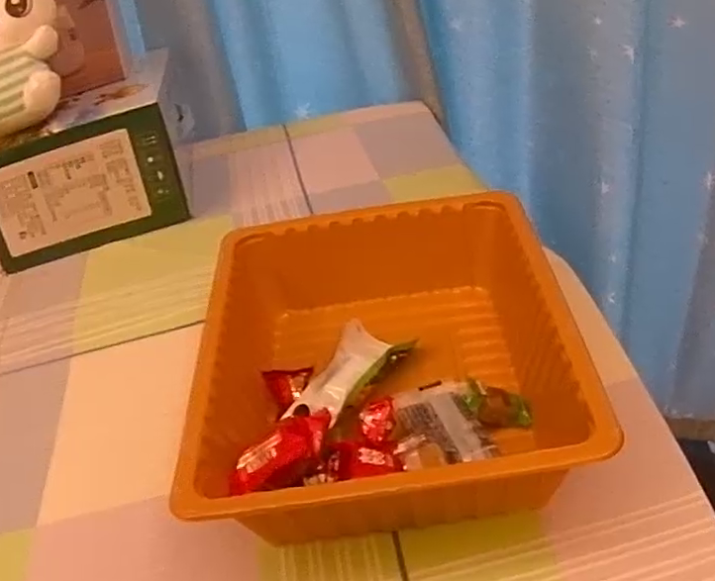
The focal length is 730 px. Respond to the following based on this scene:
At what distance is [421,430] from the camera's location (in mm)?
403

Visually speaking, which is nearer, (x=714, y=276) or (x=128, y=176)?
(x=128, y=176)

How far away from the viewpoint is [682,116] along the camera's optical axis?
3.037ft

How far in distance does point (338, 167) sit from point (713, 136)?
552 millimetres

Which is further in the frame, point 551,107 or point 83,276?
point 551,107

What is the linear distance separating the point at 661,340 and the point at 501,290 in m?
0.77

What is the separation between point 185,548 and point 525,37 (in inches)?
30.95

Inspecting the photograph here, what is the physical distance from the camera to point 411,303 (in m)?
0.54

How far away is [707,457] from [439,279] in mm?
1008

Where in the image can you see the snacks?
(369, 422)

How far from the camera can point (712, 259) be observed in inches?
41.98

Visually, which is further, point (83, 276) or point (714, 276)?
point (714, 276)

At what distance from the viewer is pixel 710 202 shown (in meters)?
1.01

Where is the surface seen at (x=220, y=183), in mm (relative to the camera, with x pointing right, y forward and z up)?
(-144, 776, 116)

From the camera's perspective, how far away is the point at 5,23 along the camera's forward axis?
621 millimetres

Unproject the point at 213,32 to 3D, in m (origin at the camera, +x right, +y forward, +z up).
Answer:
(-0.177, 0.882, 0.329)

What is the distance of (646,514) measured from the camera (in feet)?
1.16

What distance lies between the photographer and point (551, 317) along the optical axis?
40.6 centimetres
